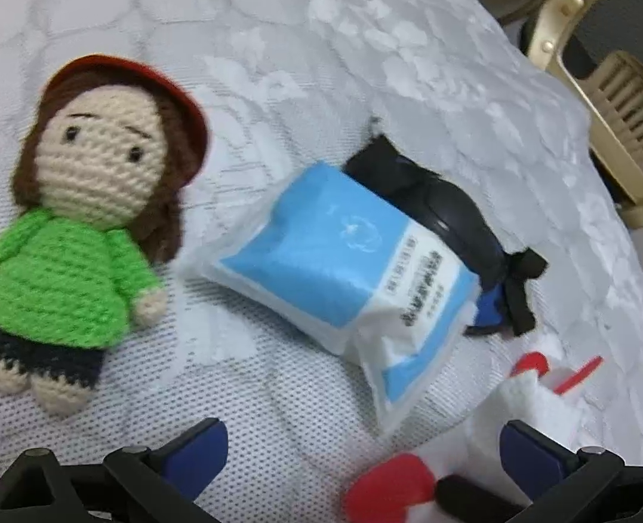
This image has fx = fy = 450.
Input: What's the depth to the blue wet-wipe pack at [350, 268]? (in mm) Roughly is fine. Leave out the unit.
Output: 176
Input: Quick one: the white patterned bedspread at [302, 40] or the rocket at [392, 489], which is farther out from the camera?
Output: white patterned bedspread
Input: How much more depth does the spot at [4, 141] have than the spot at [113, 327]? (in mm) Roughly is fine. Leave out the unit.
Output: 35
